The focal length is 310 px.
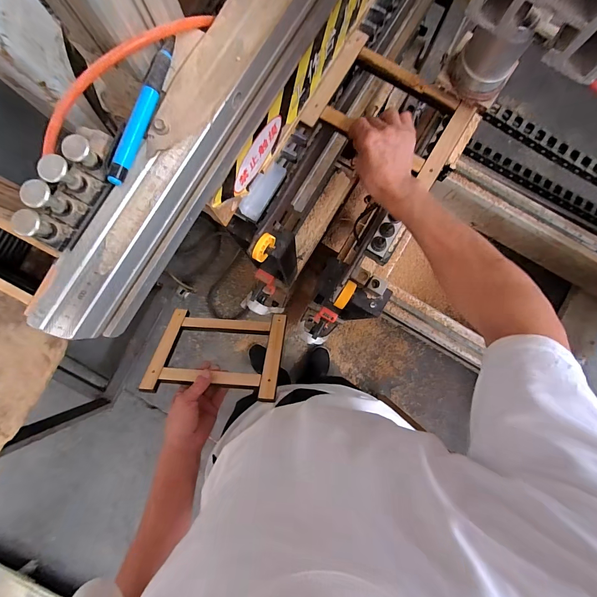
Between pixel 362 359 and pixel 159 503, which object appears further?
pixel 362 359

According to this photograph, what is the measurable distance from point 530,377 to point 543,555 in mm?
144

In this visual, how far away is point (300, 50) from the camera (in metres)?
0.337

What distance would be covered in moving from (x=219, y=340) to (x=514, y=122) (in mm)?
1532

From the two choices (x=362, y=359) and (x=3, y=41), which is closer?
(x=3, y=41)

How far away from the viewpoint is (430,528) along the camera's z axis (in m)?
0.182

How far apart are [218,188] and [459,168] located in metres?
1.280

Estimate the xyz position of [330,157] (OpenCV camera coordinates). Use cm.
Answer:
(6.9, -30.7, 67.2)

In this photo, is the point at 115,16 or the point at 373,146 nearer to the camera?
the point at 115,16

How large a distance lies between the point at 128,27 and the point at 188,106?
0.186 ft

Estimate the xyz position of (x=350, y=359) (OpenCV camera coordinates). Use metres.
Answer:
(0.251, 0.294, 1.495)

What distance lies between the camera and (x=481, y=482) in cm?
22.0

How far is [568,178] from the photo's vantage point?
1.387m

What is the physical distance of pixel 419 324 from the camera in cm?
122.1

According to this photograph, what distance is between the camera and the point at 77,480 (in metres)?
1.566

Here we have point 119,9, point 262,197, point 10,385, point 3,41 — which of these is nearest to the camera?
point 119,9

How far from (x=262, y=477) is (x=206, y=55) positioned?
0.364 metres

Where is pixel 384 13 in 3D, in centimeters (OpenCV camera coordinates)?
(14.9, -49.6, 53.9)

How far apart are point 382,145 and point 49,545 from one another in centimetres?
232.6

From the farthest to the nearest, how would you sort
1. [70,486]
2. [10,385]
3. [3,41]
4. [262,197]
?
[70,486] > [10,385] > [3,41] > [262,197]

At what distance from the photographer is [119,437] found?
5.076 ft

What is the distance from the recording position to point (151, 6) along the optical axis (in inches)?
8.70

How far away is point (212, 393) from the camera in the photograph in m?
0.566
